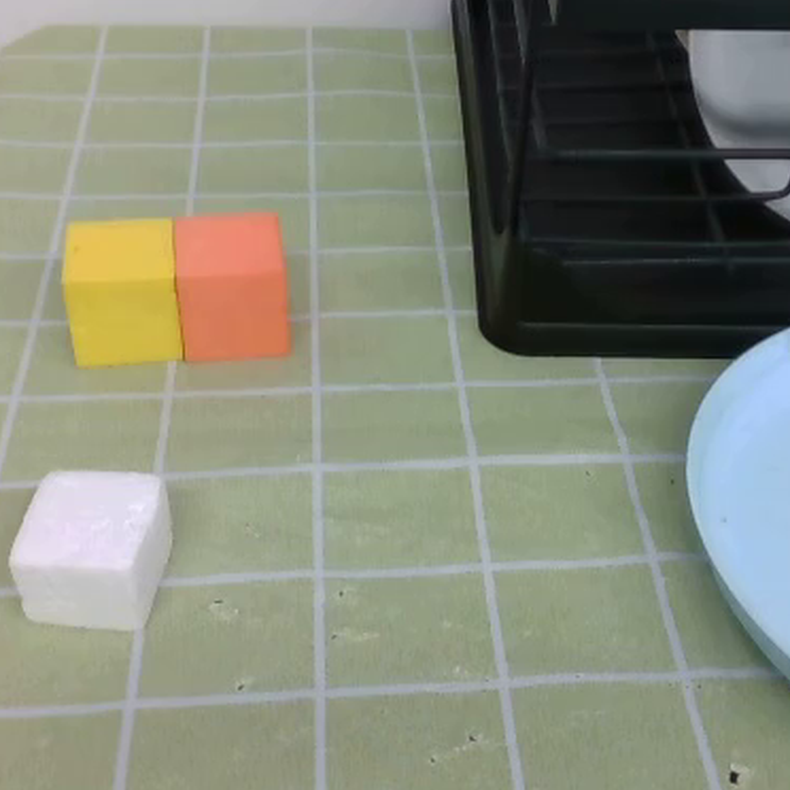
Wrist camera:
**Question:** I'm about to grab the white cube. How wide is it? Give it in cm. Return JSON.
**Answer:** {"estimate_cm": 4.5}

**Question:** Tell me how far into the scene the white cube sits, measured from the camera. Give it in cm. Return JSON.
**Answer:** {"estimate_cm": 35.6}

